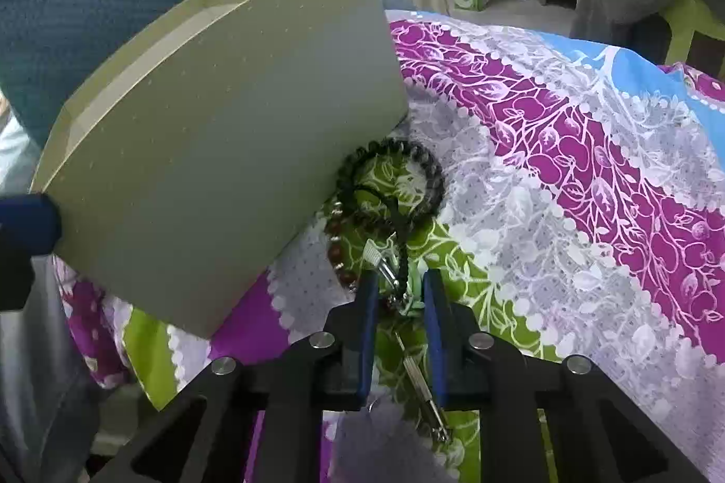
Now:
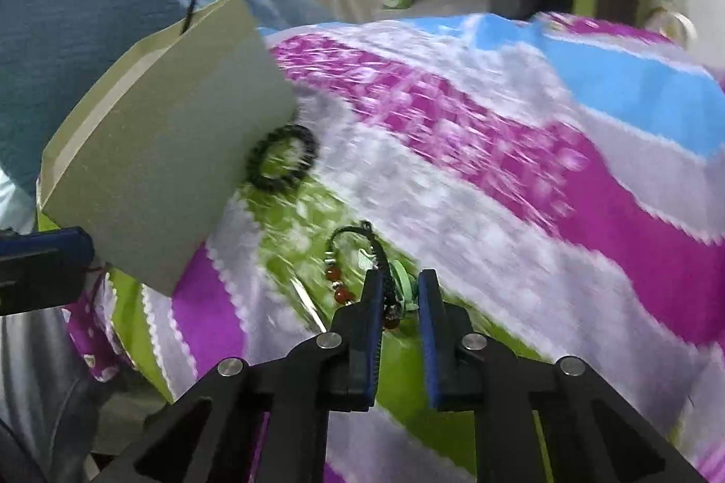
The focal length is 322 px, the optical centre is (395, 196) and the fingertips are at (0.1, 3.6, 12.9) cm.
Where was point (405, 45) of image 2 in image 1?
[546, 65]
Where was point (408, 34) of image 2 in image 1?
[547, 52]
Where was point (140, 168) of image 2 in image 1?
[190, 153]
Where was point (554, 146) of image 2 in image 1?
[708, 237]
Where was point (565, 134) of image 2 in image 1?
[719, 226]
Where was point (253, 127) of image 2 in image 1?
[349, 127]
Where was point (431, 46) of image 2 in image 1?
[574, 74]
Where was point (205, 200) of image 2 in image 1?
[274, 216]
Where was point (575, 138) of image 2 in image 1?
out of view
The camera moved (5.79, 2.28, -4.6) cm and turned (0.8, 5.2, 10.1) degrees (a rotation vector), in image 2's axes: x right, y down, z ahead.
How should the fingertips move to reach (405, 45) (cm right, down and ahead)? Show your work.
Match in image 1: (546, 65)
Lens distortion: too large to triangulate
Estimated depth: about 23.8 cm
Right of the camera: about 0.7 cm
Down from the camera: about -12.1 cm
Offset = (right, down, depth) - fingertips = (0.7, -12.1, 23.8) - (0.1, 3.6, 12.9) = (0.6, -15.7, 10.9) cm
Between the fingers? no
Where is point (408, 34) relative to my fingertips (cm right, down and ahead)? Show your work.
Match in image 1: (547, 52)
Lens distortion: too large to triangulate
Estimated depth: about 24.5 cm
Right of the camera: about 1.1 cm
Down from the camera: about -13.6 cm
Offset = (right, down, depth) - fingertips = (1.1, -13.6, 24.5) - (0.1, 3.6, 12.9) = (1.0, -17.2, 11.6) cm
Between the fingers? no
